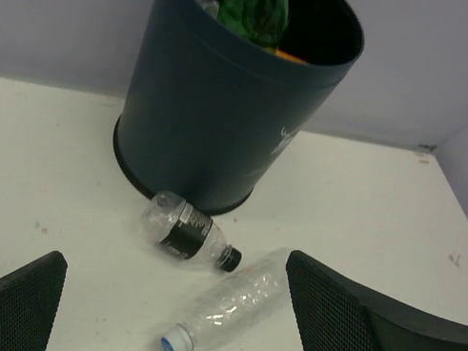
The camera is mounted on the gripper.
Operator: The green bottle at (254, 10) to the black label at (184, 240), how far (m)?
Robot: 0.248 metres
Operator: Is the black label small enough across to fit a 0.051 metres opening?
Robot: Yes
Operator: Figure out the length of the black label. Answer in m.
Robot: 0.058 metres
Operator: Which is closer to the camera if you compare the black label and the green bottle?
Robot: The green bottle
